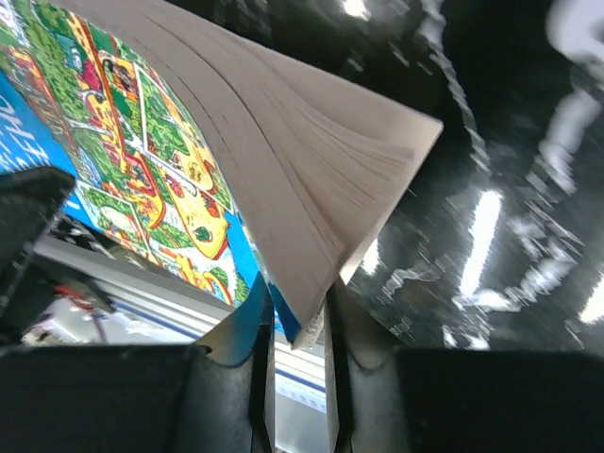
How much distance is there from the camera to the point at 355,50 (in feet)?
0.305

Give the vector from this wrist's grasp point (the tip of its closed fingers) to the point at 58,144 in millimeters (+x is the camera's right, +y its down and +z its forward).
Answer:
(-103, -56, 6)

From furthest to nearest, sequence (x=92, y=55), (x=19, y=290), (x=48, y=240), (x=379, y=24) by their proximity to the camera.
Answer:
(x=19, y=290) → (x=48, y=240) → (x=92, y=55) → (x=379, y=24)

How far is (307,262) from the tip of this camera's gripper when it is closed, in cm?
3.4

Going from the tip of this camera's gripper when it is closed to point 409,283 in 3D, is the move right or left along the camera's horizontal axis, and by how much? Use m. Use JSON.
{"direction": "right", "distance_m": 0.045}

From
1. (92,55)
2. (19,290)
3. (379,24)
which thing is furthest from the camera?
(19,290)

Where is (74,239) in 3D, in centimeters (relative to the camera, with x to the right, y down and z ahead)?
(-19.4, 0.7, 30.6)

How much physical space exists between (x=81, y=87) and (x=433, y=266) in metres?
0.141

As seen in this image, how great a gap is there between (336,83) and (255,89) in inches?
0.92

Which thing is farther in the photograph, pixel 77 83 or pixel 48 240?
pixel 48 240

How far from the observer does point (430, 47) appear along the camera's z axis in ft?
0.278

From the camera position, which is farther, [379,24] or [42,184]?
[42,184]

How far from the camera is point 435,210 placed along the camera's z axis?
120 millimetres

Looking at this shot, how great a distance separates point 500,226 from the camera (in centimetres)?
11.3

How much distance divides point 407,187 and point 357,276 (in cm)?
6.8

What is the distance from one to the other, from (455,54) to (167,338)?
1.351ft

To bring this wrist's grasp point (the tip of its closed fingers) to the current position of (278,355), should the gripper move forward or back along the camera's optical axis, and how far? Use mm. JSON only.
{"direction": "forward", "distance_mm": 148}

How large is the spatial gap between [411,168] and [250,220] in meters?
0.050

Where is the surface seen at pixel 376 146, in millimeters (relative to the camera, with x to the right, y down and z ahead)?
(20, -23, 103)

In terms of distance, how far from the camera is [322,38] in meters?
0.094

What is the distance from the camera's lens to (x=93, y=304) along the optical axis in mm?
427

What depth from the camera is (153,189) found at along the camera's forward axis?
146 mm

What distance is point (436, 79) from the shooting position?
0.294 feet

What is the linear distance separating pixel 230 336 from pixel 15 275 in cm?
9.6

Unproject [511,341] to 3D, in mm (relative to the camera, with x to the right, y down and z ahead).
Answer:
(86, 46, 153)

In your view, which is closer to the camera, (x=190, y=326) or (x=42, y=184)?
(x=42, y=184)

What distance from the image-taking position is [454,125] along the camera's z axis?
0.316 feet
